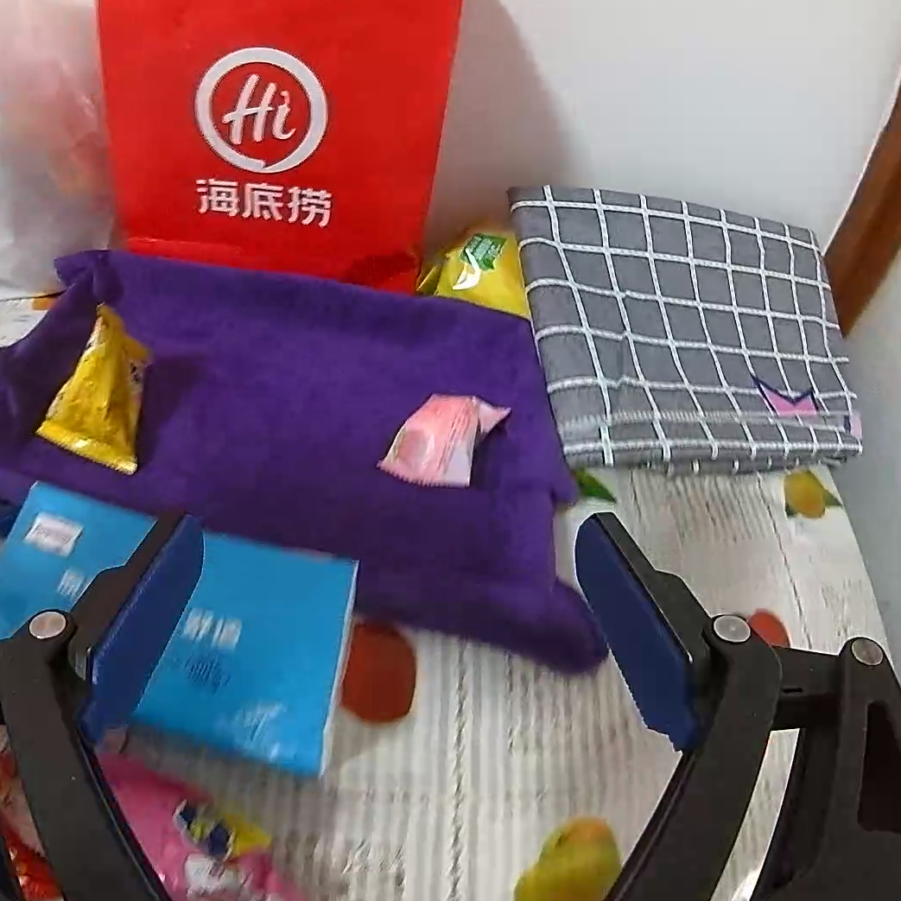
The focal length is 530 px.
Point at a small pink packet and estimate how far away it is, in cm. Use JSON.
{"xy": [434, 447], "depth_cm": 29.6}
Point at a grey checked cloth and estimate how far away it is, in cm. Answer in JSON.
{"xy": [683, 326], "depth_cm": 36.8}
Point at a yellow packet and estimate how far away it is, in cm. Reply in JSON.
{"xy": [477, 270], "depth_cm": 38.2}
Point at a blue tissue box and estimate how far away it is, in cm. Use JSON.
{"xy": [247, 676], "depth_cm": 16.2}
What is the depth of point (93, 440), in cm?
27.0
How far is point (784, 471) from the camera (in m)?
0.336
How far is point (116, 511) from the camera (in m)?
0.202
